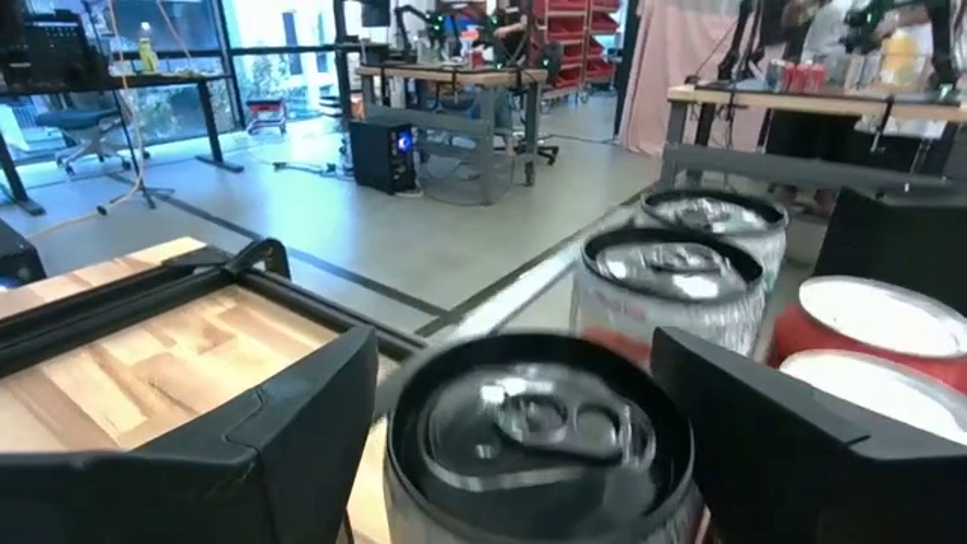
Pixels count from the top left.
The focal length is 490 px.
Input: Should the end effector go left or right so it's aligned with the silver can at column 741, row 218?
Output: right
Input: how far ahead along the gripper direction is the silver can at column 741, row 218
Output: approximately 0.088 m
